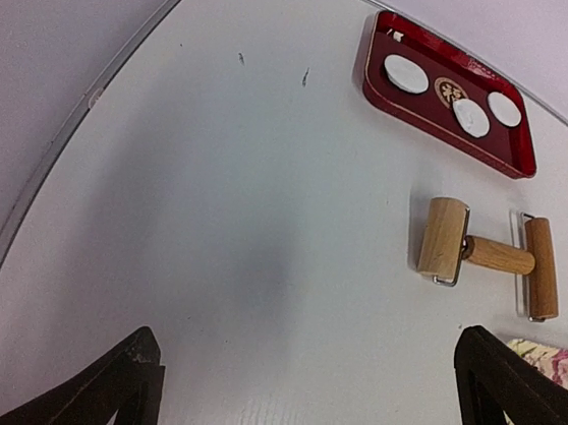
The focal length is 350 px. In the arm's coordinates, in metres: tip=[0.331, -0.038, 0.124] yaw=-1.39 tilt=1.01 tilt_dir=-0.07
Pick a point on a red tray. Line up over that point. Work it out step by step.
Red tray: pixel (506, 149)
Where the gripper would land: (241, 350)
Gap right in the picture ≈ 0.296 m
Gap up in the picture ≈ 0.212 m
Picture right, in the arm's axes = (cos(yaw), sin(yaw)) = (cos(-1.39), sin(-1.39)) = (0.180, -0.984)
Picture up, in the arm's axes = (-sin(yaw), cos(yaw)) = (0.984, 0.180)
Move = gap right × picture right + gap up × picture up = 0.296 × (0.180, -0.984) + 0.212 × (0.984, 0.180) = (0.262, -0.253) m
Target = tip + move = (0.331, -0.038) + (0.262, -0.253) = (0.593, -0.291) m
Distance to move = √(0.262² + (-0.253)²) = 0.364 m
Lined up before the move (within 0.02 m)? 0.364 ≥ 0.02, so no
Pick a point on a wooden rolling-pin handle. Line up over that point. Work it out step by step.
Wooden rolling-pin handle: pixel (486, 252)
Where the gripper would land: (241, 350)
Gap right in the picture ≈ 0.190 m
Gap up in the picture ≈ 0.071 m
Picture right, in the arm's axes = (cos(yaw), sin(yaw)) = (cos(-1.39), sin(-1.39)) = (0.180, -0.984)
Picture up, in the arm's axes = (-sin(yaw), cos(yaw)) = (0.984, 0.180)
Move = gap right × picture right + gap up × picture up = 0.190 × (0.180, -0.984) + 0.071 × (0.984, 0.180) = (0.104, -0.174) m
Target = tip + move = (0.331, -0.038) + (0.104, -0.174) = (0.435, -0.212) m
Distance to move = √(0.104² + (-0.174)²) = 0.203 m
Lined up before the move (within 0.02 m)? 0.203 ≥ 0.02, so no
